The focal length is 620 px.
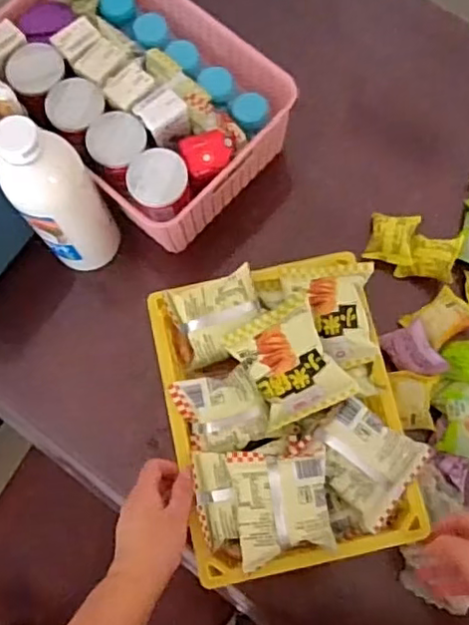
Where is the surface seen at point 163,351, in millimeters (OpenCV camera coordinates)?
(-72, 40, 636)

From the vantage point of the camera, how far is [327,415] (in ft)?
1.955

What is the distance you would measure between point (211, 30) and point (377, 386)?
0.459 meters

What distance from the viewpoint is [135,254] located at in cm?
79.4

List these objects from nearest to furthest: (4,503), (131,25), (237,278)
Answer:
(237,278) < (131,25) < (4,503)

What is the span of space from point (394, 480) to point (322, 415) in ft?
0.302

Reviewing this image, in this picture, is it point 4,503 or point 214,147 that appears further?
point 4,503

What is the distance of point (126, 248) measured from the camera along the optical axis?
789 millimetres

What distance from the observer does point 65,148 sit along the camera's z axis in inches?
24.18

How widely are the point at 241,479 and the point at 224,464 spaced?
25 millimetres

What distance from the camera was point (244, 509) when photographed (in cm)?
56.5

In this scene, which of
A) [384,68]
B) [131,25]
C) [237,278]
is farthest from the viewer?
[384,68]

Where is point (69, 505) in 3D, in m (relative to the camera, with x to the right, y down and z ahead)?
(-0.276, 0.324, 1.037)

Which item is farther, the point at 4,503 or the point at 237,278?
the point at 4,503

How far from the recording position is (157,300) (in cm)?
64.2

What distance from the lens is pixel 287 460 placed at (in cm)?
57.0

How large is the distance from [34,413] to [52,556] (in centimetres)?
38.9

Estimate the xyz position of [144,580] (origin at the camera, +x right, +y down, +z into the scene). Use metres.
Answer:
(-0.075, 0.226, 0.518)

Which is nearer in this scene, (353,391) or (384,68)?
(353,391)

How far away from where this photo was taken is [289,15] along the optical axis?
930 millimetres

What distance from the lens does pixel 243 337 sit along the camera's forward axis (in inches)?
24.28

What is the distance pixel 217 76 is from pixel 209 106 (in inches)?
2.08

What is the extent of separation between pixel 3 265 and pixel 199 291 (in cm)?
29.9
